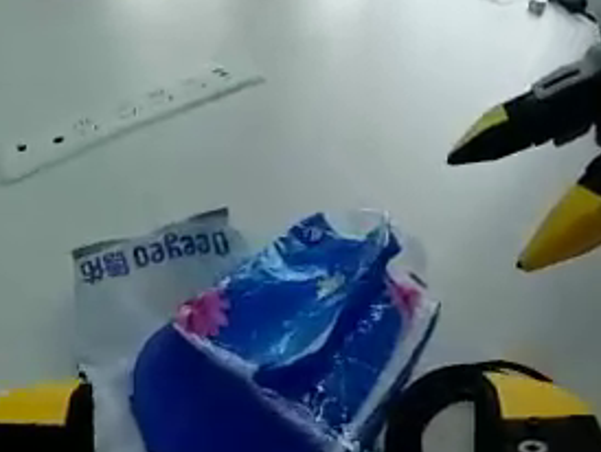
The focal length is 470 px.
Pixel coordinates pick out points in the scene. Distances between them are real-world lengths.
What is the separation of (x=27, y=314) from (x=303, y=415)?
166mm

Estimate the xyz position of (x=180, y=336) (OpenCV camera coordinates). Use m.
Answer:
(-0.056, 0.054, 0.211)

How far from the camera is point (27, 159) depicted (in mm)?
326

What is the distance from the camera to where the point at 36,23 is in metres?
0.54

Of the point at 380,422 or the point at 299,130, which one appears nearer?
the point at 380,422

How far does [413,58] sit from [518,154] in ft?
0.76

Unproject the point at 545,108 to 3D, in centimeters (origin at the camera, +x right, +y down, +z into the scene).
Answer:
(14.6, -6.6, 24.0)

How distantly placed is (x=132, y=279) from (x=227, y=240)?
0.06m

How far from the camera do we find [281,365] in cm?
19.2

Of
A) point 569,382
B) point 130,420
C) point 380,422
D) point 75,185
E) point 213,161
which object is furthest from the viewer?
point 213,161

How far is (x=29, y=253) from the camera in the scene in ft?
0.86

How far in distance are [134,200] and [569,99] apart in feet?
0.97

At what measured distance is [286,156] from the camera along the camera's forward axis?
37.7 centimetres

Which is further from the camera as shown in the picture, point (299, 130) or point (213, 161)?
point (299, 130)

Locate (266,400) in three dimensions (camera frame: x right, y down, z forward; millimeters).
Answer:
(-14, 75, 188)

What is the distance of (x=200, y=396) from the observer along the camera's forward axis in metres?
0.20

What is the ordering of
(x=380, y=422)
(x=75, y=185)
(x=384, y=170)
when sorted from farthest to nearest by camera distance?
(x=384, y=170) > (x=75, y=185) > (x=380, y=422)

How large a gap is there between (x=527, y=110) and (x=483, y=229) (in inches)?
4.95

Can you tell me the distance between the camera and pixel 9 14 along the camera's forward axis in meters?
0.56

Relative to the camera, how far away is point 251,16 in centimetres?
62.9

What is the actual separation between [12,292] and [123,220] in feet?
0.30

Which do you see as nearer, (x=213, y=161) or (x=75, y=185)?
(x=75, y=185)

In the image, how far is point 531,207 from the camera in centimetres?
37.9
